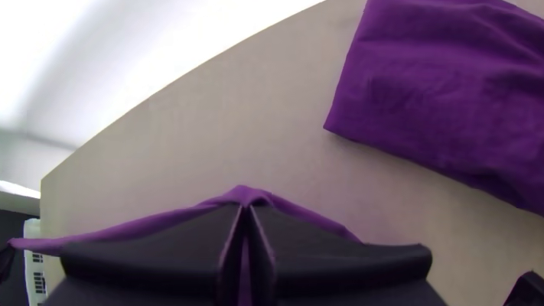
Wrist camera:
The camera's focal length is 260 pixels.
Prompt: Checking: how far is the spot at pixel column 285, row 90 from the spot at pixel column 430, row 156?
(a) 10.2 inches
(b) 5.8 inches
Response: b

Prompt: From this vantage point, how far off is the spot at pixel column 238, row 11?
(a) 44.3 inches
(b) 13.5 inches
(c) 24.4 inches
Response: b

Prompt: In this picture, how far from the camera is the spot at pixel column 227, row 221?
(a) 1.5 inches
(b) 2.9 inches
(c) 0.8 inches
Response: b

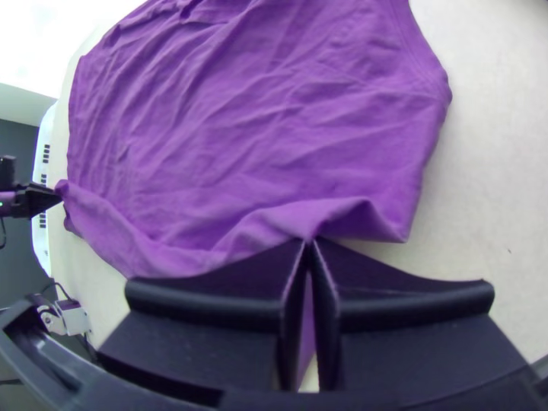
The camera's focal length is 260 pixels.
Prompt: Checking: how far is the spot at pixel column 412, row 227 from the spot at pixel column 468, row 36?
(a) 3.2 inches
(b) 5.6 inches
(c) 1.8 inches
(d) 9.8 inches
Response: b

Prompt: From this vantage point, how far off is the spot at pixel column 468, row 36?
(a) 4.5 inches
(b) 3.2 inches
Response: a

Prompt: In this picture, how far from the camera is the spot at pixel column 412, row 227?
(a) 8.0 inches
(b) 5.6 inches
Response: b

